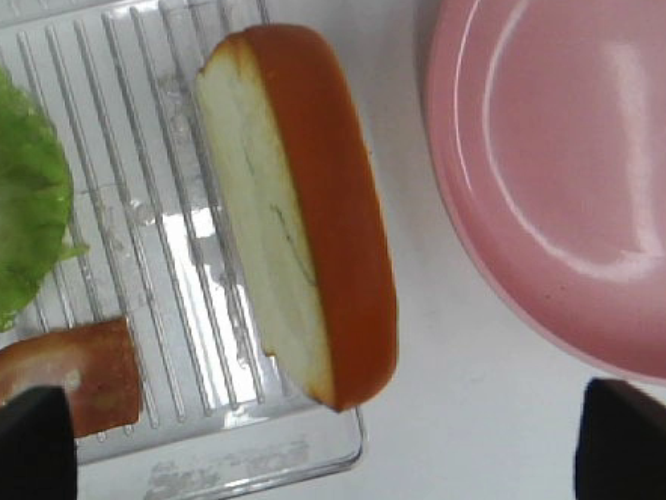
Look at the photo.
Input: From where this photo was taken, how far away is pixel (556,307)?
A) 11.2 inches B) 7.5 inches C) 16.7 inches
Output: A)
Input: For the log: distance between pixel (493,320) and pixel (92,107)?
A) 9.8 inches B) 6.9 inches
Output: B)
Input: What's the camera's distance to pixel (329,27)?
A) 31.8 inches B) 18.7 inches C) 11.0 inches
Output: C)
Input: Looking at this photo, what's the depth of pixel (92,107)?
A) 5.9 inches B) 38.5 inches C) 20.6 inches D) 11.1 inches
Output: D)
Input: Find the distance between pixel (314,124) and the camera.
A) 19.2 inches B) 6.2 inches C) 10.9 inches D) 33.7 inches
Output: B)
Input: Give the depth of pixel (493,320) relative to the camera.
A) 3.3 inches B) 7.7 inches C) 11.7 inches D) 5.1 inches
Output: C)
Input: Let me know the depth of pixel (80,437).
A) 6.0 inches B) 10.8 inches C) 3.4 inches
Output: B)
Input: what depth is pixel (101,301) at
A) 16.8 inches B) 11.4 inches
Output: B)
